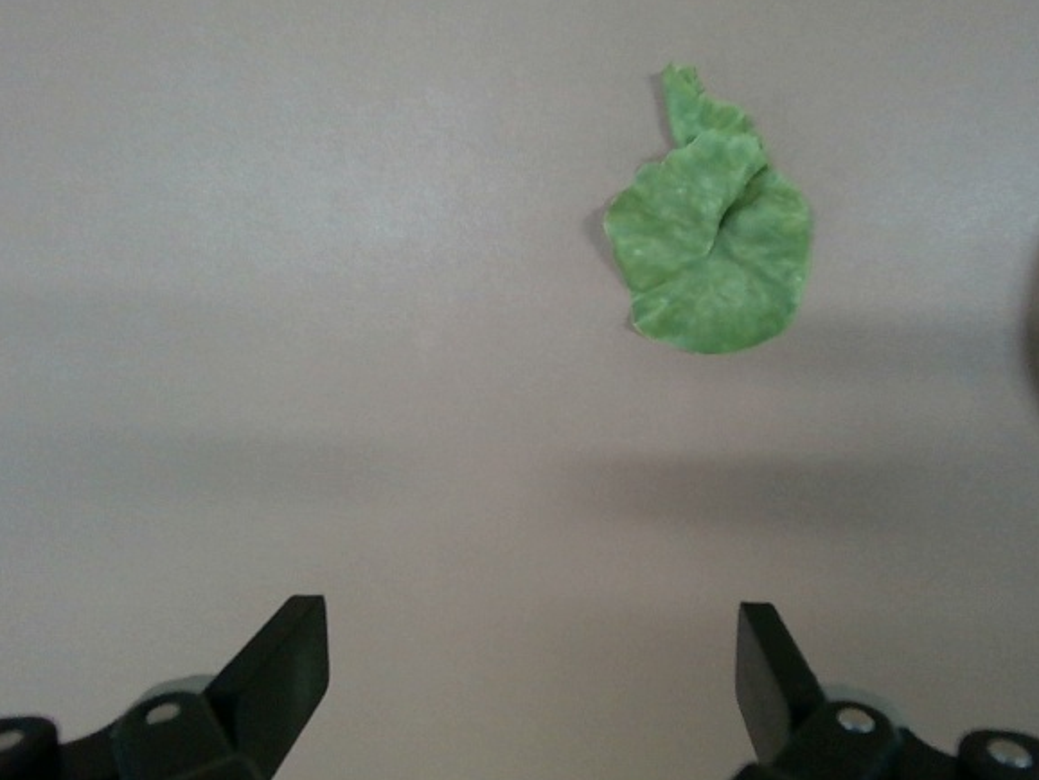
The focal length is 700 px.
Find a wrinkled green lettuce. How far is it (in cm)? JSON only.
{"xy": [709, 230], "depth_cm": 35.2}
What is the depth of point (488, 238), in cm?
36.8
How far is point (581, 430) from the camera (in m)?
0.383
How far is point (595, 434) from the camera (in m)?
0.383
